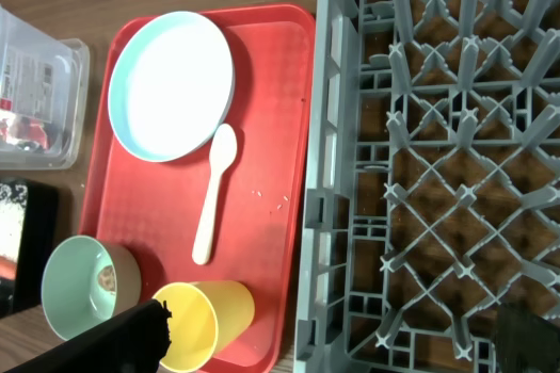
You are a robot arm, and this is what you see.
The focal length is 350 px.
lateral correction for the red tray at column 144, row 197: left
